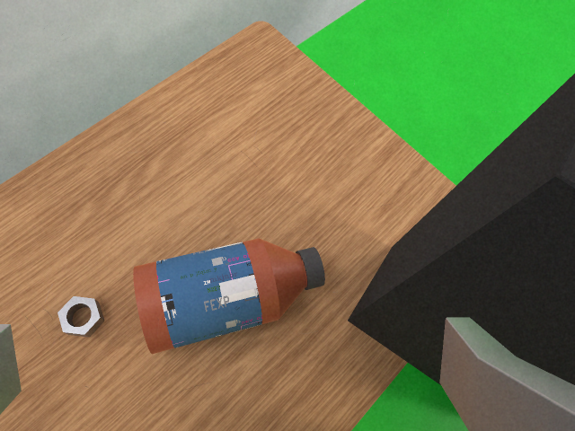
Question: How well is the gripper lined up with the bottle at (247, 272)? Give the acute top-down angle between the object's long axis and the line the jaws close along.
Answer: around 15 deg

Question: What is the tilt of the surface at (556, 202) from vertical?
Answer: around 0 deg

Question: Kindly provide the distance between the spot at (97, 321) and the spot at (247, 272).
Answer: around 117 mm

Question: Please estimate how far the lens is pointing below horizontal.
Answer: around 66 deg

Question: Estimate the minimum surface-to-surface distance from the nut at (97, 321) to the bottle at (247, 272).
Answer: around 32 mm

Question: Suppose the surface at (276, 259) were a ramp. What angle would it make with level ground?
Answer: around 36 deg

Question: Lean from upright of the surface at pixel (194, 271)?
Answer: around 71 deg

